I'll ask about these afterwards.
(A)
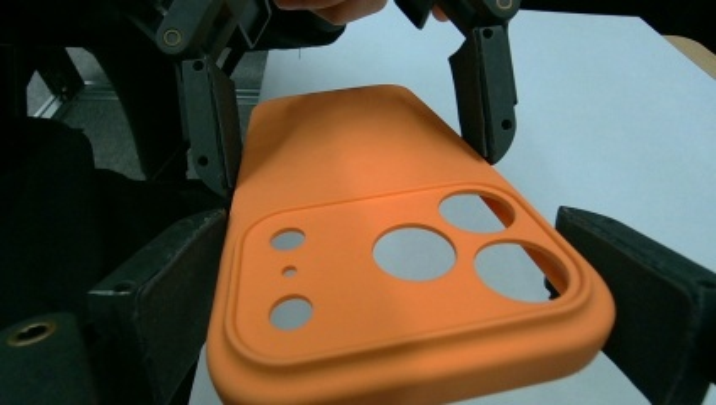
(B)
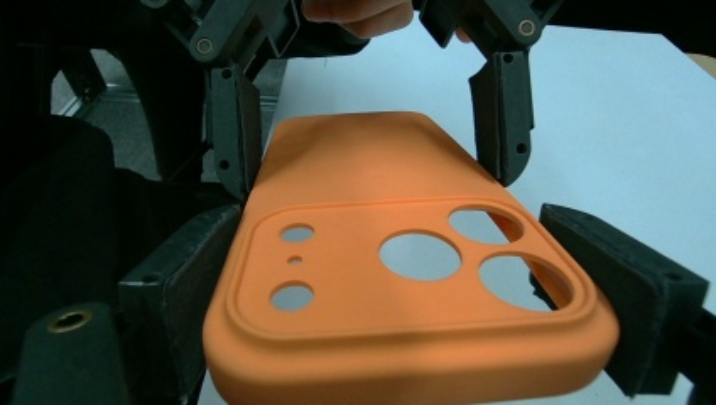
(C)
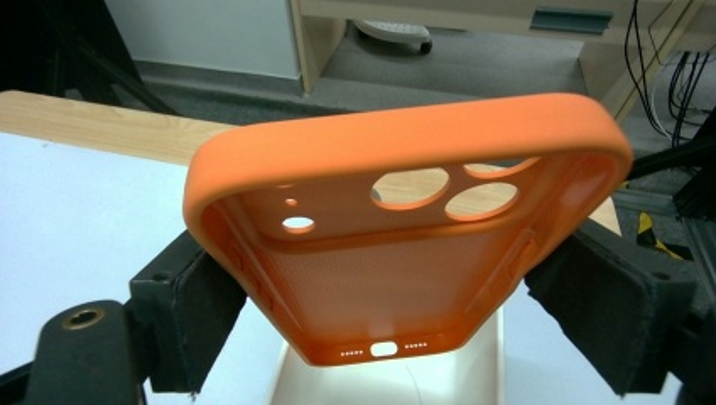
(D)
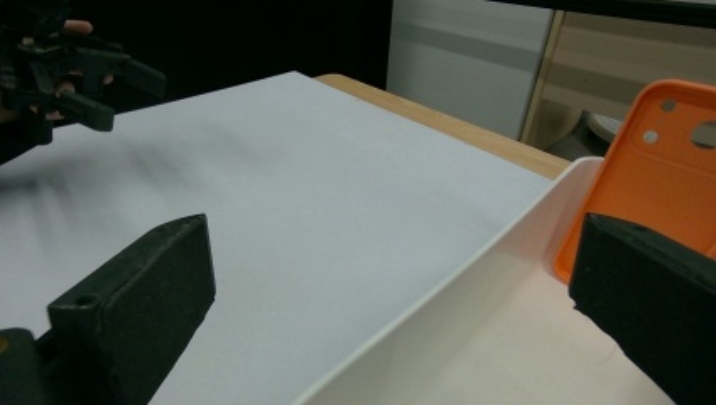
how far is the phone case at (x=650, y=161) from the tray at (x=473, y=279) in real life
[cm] Approximately 15.3 cm.
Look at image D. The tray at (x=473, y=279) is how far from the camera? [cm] Approximately 19.1 cm.
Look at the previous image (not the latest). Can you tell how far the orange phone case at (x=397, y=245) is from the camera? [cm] Approximately 8.2 cm.
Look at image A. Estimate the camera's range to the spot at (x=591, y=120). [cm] Approximately 34.5 cm.
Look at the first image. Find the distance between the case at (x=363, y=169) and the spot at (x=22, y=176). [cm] Approximately 27.4 cm.
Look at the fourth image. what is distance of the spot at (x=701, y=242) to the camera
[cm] Approximately 22.7 cm.
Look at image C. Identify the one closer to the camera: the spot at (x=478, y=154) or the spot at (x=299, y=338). The spot at (x=478, y=154).
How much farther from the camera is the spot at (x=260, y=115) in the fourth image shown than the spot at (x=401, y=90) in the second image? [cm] 19.1 cm.
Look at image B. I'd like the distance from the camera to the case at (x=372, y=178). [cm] Approximately 10.2 cm.
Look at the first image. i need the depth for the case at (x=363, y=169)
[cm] Approximately 9.8 cm.
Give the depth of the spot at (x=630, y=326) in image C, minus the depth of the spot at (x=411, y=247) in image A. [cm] -17.0 cm.
